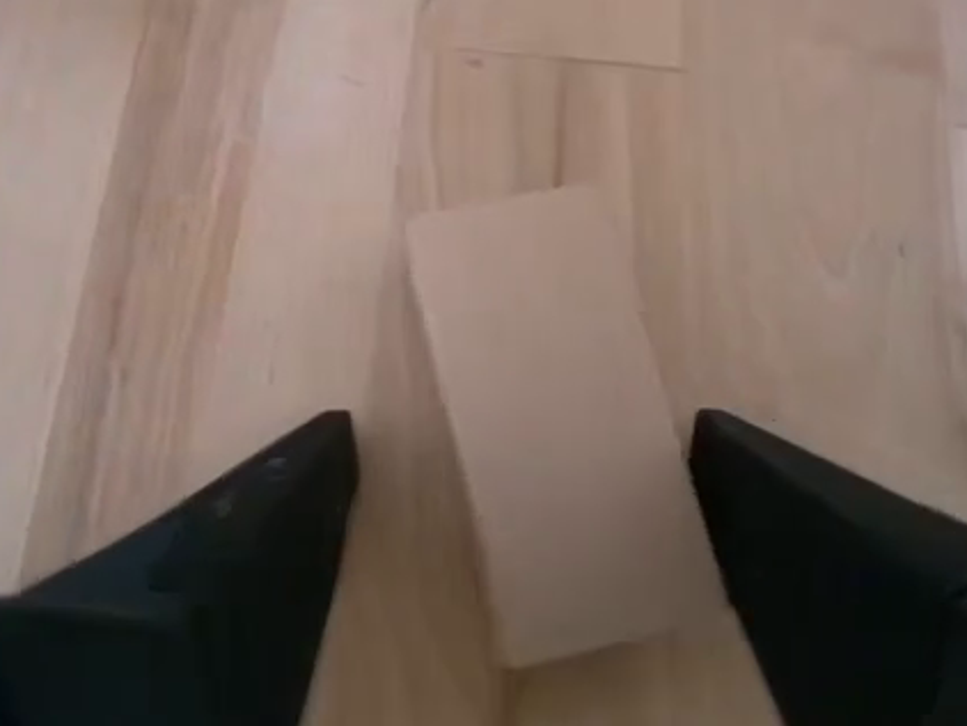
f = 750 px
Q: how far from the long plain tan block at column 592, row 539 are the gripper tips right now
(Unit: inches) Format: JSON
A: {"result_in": 0.8}
